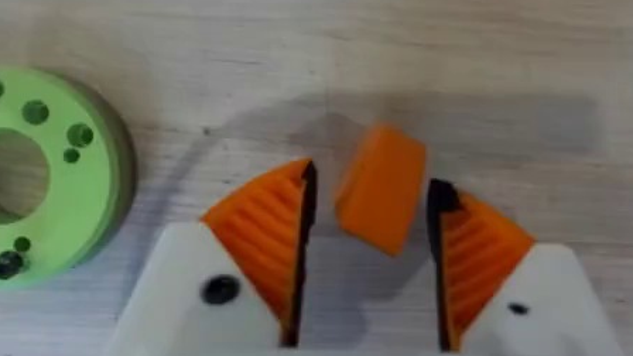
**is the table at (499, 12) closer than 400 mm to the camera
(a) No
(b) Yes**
(b) Yes

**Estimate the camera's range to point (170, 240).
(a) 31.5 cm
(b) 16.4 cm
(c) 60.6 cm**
(b) 16.4 cm

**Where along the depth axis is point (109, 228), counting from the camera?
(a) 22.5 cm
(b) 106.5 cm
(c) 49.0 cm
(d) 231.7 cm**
(a) 22.5 cm

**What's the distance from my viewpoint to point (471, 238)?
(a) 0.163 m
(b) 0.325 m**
(a) 0.163 m

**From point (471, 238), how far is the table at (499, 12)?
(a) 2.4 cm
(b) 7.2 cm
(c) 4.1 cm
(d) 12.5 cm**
(d) 12.5 cm

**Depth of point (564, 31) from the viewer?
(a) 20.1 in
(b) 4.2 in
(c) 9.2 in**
(c) 9.2 in

